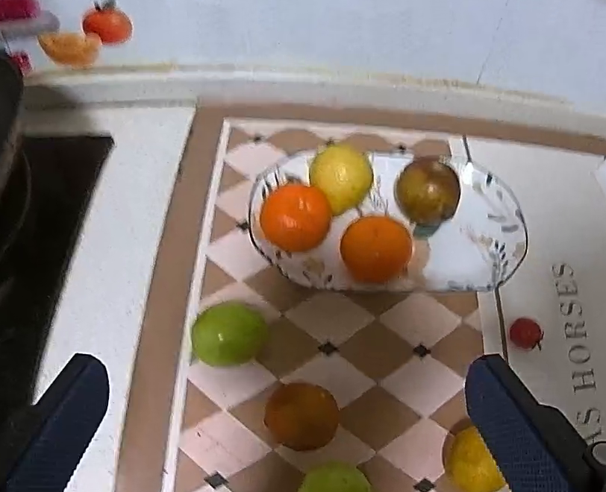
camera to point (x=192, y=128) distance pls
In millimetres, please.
506 millimetres
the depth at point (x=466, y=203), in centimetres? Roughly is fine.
46 centimetres
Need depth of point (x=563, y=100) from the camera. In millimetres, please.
511 millimetres
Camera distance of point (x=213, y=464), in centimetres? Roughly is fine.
33 centimetres
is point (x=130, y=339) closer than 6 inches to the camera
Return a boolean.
False
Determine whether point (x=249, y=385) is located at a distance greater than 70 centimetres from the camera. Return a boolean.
False
